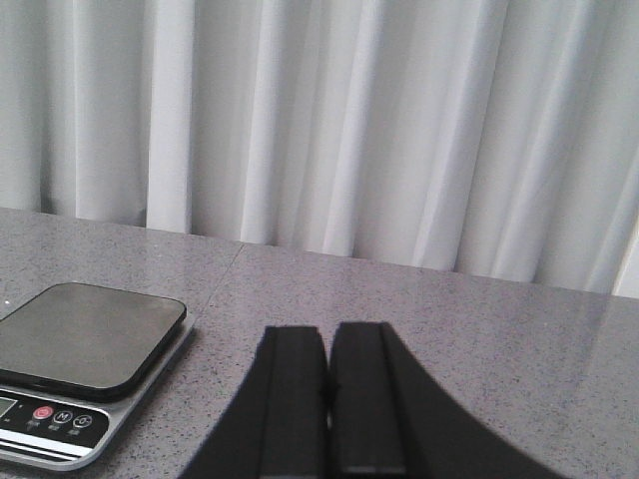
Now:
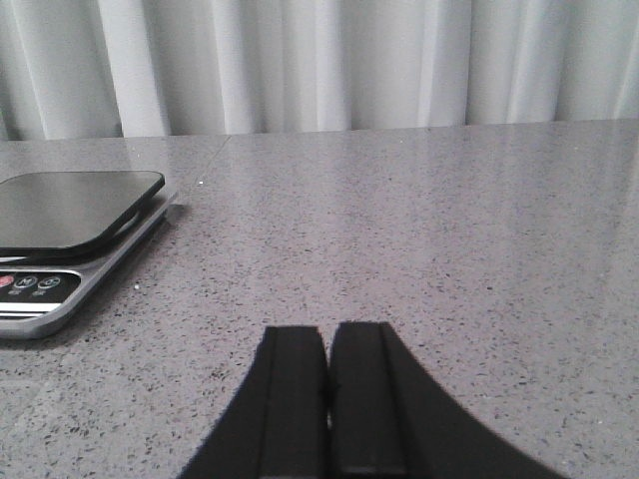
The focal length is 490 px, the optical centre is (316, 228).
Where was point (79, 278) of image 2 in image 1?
[108, 420]
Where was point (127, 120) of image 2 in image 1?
[153, 213]
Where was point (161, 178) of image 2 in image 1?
[184, 309]
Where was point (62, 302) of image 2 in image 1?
[93, 448]
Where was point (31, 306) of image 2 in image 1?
[66, 447]
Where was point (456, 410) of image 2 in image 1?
on the gripper
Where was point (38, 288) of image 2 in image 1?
[73, 427]
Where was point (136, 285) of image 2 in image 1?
[150, 424]
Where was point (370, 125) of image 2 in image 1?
[370, 254]
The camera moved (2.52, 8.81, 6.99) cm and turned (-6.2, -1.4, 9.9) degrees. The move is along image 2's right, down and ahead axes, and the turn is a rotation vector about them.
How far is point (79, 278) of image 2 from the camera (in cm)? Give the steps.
Match in image 1: (108, 420)
Lens distortion: small
Corrected for the turn = (108, 420) rotated by (6.2, 1.4, -9.9) degrees = (159, 390)
Disparity in y = 390 − 278 = 112 px
Pixels from centre = 390 − 228 = 162 px
Depth = (focal length × move down − pixels from centre × move ahead) / disparity = (490 × 8.81 − 162 × 6.99) / 112 = (4316.9 − 1132.38) / 112 = 3184.52 / 112 = 28.4 cm
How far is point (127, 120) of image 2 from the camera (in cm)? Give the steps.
Match in image 1: (153, 213)
Lens distortion: small
Corrected for the turn = (153, 213) rotated by (6.2, 1.4, -9.9) degrees = (160, 187)
Disparity in y = 187 − 120 = 67 px
Pixels from centre = 187 − 228 = -41 px
Depth = (focal length × move down − pixels from centre × move ahead) / disparity = (490 × 8.81 − (-41) × 6.99) / 67 = (4316.9 − (-286.59)) / 67 = 4603.49 / 67 = 68.7 cm
